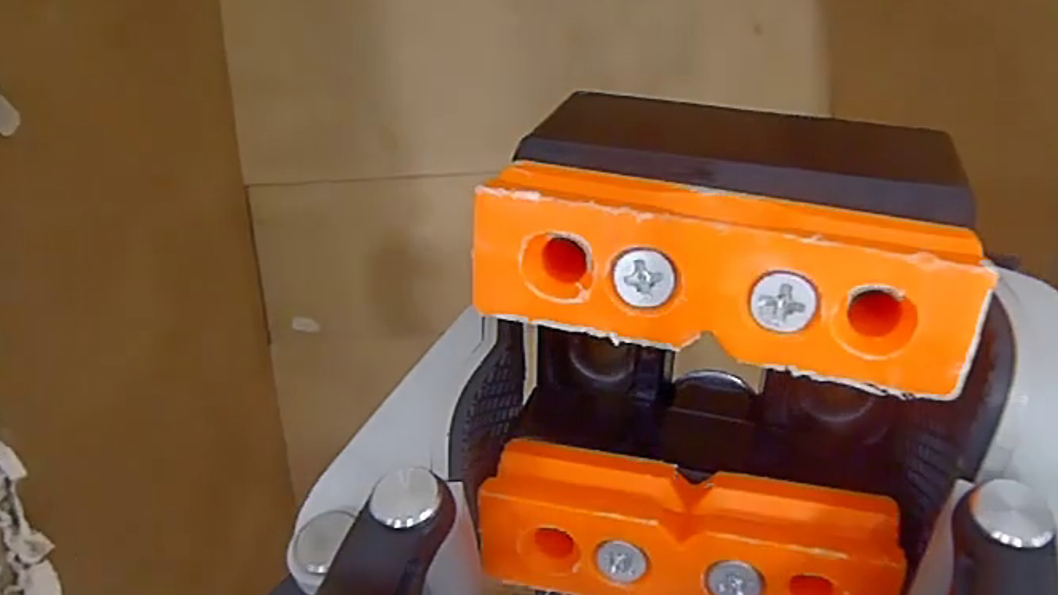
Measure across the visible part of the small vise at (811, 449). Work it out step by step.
Actual size ≈ 6.1 cm
Opposite edges: (500, 449), (985, 449)
Apparent size = 985 - 500 = 485 px
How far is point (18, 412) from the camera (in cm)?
16.2
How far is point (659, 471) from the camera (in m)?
0.102
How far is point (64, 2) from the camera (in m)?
0.187
